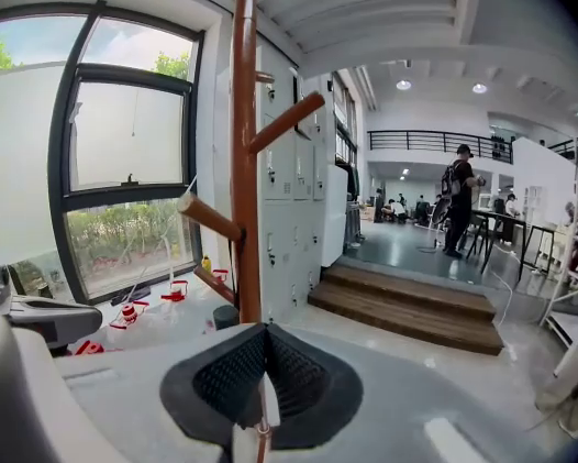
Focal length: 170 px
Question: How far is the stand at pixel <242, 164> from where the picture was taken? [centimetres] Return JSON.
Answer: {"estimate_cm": 17.2}

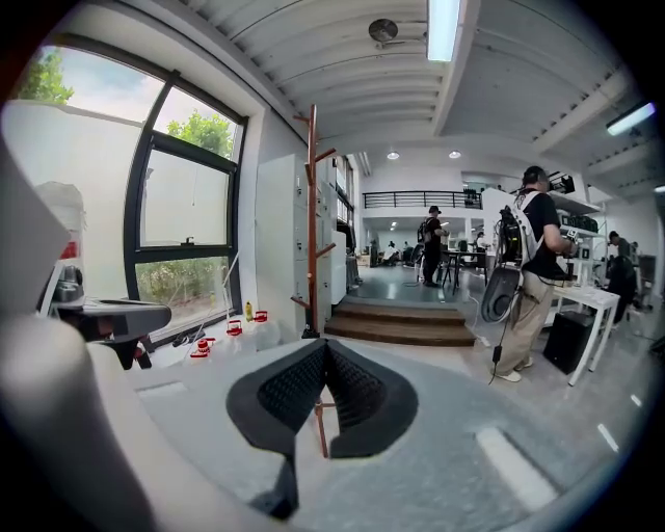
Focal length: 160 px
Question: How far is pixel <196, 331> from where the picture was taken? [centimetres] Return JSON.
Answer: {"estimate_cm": 100.8}

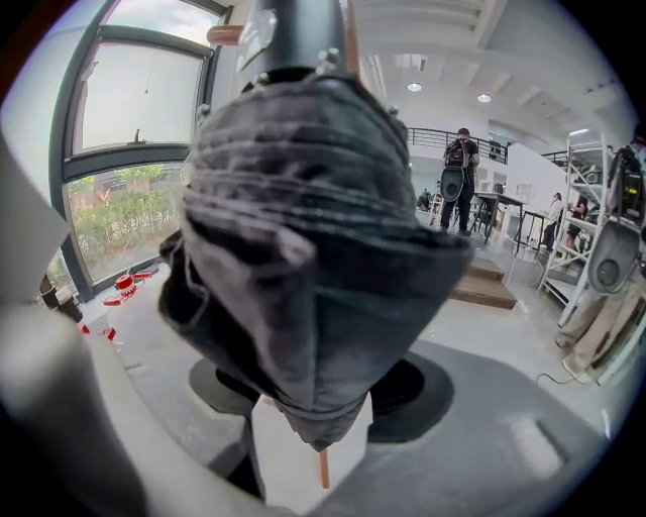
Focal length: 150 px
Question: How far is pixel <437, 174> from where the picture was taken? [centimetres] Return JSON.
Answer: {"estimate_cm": 454.3}

